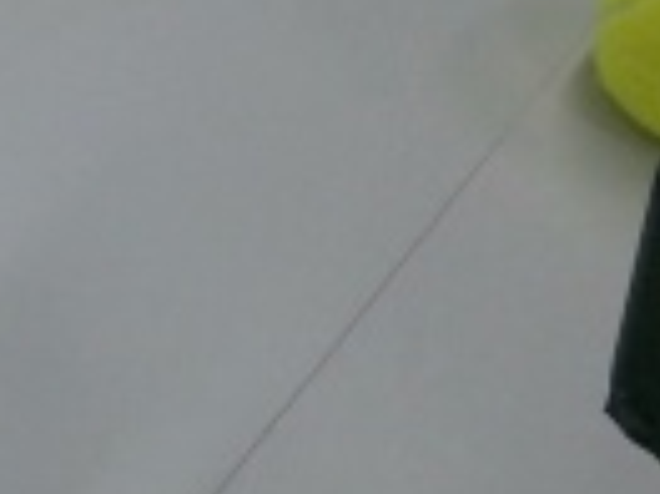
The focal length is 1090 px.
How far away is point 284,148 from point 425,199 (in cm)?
3.7

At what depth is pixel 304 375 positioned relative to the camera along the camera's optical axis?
244 mm

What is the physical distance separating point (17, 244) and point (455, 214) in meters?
0.110

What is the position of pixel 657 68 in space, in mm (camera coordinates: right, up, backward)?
(77, 43, -288)

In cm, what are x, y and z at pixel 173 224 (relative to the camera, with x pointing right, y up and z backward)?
(-3.8, 0.5, -25.7)

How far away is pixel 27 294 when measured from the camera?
0.235m

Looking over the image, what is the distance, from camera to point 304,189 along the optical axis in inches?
10.83

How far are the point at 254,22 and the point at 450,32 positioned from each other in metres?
0.057

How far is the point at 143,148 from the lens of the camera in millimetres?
268

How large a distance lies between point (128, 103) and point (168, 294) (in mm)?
57

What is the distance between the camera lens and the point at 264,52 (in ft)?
0.979

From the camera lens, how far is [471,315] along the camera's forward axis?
0.877ft

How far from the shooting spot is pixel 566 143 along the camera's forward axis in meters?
0.311

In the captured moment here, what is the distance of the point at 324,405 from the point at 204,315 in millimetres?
33

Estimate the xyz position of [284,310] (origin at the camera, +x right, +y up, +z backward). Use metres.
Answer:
(-0.011, -0.015, -0.253)

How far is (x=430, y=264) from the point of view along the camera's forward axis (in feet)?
0.894

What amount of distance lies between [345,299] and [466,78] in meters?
0.087

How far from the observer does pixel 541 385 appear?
0.262m
